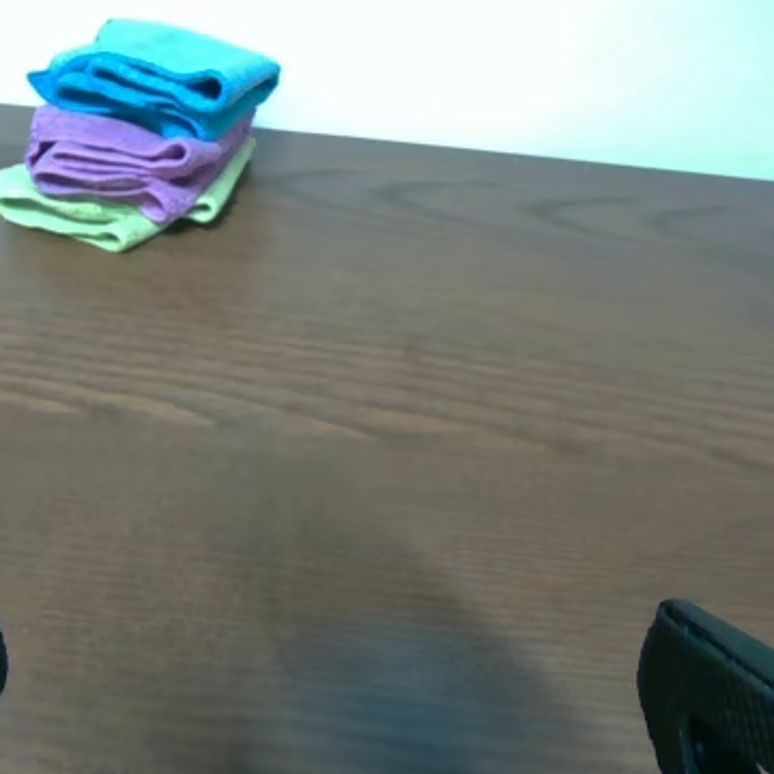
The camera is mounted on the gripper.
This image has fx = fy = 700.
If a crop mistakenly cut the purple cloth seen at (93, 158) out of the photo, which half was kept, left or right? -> right
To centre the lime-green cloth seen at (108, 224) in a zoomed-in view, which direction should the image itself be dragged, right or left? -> right
